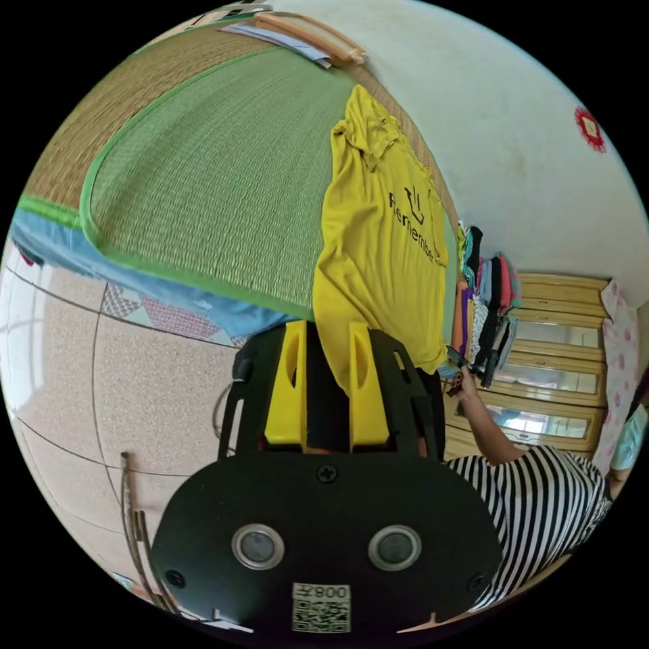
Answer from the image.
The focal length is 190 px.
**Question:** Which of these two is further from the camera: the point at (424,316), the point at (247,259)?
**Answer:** the point at (424,316)

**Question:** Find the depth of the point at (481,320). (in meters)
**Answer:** 0.714 m

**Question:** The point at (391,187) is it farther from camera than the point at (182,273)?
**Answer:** yep

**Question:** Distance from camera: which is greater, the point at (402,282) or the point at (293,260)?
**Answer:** the point at (402,282)

